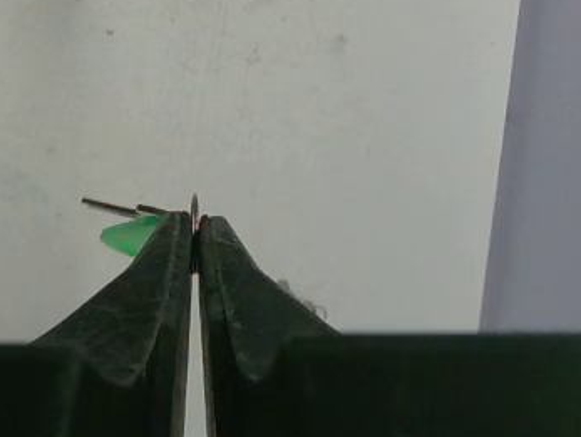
The image puts point <533, 282> at a depth of 28.7 inches.
Measured from the camera, point <409, 185> is 26.1 inches away.
From the camera's viewpoint, the farther of point <466, 146> and point <285, 233> is point <466, 146>.
The image puts point <277, 277> at a depth of 22.3 inches.
The range from the camera to point <382, 169> is 25.0 inches.
Measured from the camera, point <349, 268> is 24.5 inches away.
